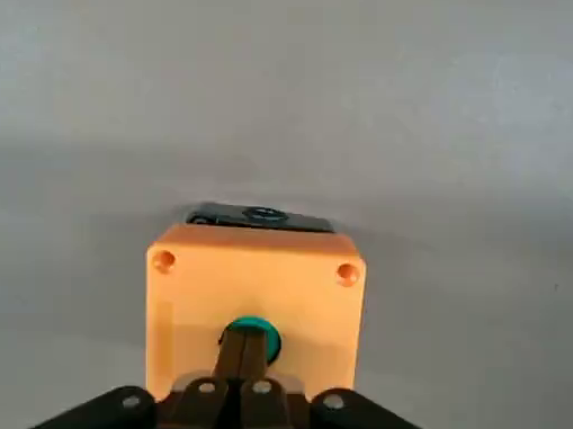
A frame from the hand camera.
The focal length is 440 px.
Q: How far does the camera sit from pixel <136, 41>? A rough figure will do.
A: 213 millimeters
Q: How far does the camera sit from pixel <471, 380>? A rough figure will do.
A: 248 millimeters
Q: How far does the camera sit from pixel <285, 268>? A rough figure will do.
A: 161 millimeters
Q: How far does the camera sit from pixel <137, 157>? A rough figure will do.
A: 223 millimeters
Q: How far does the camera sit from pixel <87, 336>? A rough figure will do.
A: 239 millimeters
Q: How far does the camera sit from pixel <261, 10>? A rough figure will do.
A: 211 millimeters
